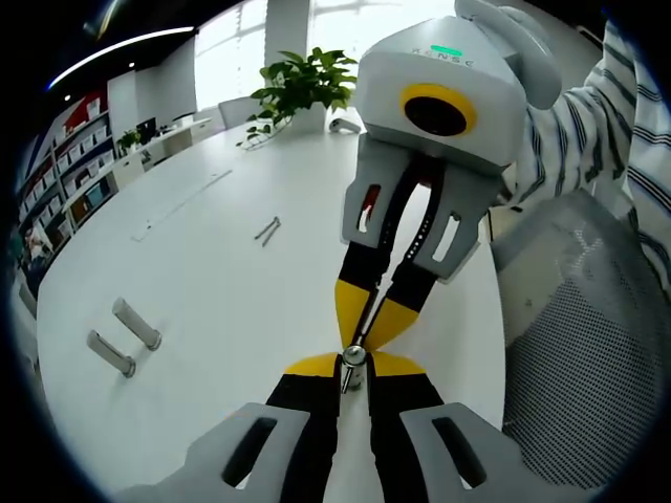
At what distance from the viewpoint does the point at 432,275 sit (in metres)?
0.11

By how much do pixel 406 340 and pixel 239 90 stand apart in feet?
12.14

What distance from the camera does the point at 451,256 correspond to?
0.349 ft

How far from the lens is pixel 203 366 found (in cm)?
15.1

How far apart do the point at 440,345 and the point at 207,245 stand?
31.3cm

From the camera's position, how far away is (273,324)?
193 millimetres

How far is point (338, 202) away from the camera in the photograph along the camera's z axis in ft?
1.16

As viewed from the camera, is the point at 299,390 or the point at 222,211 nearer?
the point at 299,390

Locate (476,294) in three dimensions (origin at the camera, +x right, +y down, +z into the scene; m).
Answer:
(0.145, 0.044, 0.225)

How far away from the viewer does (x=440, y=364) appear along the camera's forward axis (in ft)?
0.55

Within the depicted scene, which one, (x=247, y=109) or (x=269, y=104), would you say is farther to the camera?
(x=247, y=109)

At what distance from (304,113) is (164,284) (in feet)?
2.50

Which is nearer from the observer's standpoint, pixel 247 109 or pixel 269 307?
pixel 269 307

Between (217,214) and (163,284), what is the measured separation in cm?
15.9

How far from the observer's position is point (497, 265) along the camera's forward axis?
288mm

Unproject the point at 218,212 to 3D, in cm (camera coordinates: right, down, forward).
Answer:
(-22.7, -7.7, 32.9)

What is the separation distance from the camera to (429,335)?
0.19 m

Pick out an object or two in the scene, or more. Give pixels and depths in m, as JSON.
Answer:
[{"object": "short silver cylindrical metal pin", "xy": [354, 361], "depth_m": 0.117}]
